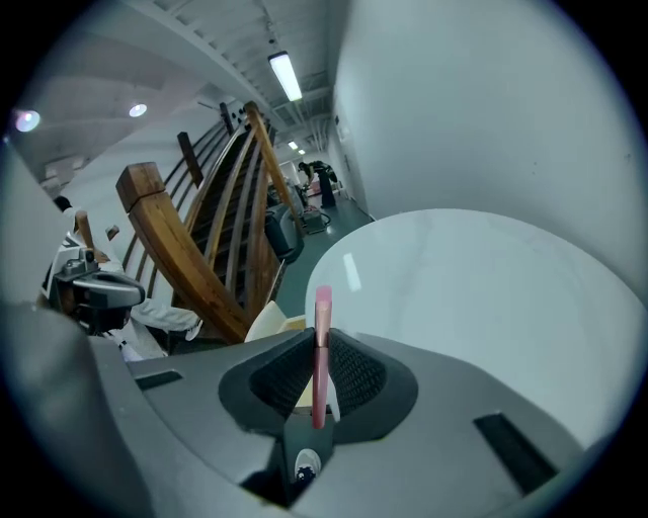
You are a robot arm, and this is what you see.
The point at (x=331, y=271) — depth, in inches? 12.3 inches.
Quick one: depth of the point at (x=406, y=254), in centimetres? Around 28.1 centimetres.
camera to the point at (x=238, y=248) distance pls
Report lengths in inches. I'd say 38.9 inches.
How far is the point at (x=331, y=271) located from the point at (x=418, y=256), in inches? It's about 6.9 inches.
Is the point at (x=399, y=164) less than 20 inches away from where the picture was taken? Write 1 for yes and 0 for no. 0
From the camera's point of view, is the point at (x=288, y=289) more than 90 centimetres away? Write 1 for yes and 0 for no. 1
